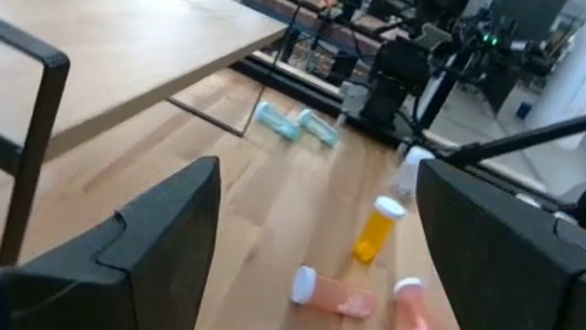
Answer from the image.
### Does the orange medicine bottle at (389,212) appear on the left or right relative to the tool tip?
Right.

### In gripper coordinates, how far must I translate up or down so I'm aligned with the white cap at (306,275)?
18.4 centimetres down.

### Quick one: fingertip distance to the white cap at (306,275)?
Roughly 25.9 centimetres.

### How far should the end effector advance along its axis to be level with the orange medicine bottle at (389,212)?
Roughly 25.1 centimetres.

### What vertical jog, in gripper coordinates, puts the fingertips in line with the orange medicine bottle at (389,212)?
17.5 centimetres down.

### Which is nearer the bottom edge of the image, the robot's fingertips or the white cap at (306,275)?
The white cap at (306,275).

